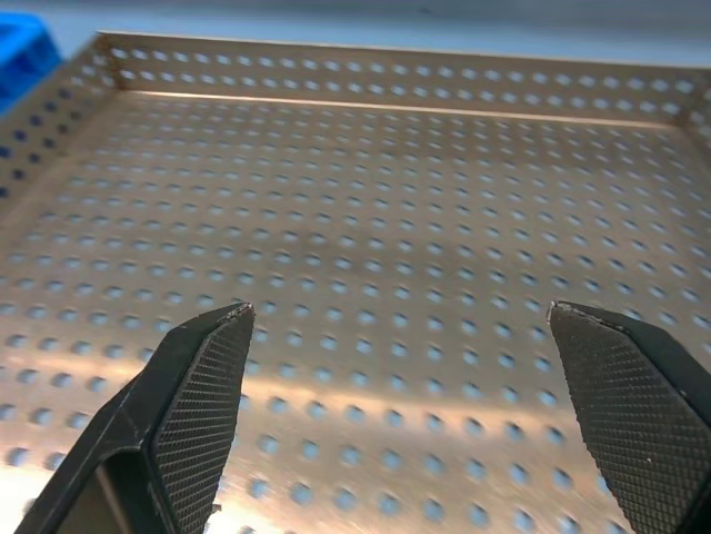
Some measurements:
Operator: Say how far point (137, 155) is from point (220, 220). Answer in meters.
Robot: It's about 0.095 m.
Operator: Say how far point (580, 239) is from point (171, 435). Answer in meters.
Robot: It's about 0.250 m.
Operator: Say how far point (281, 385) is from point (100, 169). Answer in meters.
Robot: It's about 0.201 m.
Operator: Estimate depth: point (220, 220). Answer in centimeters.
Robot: About 25.6 cm from the camera.
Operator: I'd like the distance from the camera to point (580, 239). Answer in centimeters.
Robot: 25.2 cm or so.
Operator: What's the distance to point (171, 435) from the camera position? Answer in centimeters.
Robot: Its depth is about 6.3 cm.
